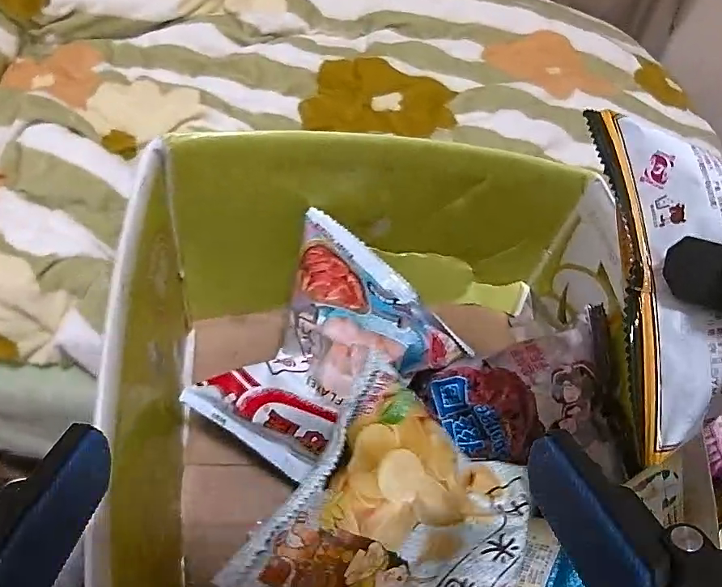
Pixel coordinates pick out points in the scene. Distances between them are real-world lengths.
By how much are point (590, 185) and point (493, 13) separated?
0.831m

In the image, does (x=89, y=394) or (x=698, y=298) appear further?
(x=89, y=394)

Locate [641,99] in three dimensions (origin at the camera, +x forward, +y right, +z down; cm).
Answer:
(90.2, 62.1, -41.8)

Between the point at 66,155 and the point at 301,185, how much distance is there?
0.427 metres

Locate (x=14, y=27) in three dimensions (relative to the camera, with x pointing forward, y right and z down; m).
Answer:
(0.651, -0.626, -0.495)

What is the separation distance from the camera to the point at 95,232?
487 millimetres

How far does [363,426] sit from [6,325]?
17.94 inches

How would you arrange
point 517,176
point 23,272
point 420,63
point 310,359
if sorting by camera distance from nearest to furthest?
point 310,359 < point 517,176 < point 23,272 < point 420,63

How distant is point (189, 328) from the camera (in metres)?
0.281

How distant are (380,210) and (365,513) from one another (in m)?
0.159

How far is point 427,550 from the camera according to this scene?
6.78 inches

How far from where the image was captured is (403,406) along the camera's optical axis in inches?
7.97

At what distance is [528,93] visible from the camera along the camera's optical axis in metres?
0.792

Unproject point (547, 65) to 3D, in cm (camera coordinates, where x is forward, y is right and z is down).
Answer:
(86.2, 37.6, -44.7)

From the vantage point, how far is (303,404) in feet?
0.712

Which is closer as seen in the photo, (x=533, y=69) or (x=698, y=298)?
(x=698, y=298)

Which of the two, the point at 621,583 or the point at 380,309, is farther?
the point at 380,309

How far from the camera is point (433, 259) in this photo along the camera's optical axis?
0.311 m

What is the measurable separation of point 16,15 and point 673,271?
39.78 inches

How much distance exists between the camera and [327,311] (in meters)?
0.224

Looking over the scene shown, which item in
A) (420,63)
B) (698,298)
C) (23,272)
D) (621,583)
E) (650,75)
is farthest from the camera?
(650,75)

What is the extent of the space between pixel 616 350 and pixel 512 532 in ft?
0.418

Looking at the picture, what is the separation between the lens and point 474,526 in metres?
0.175
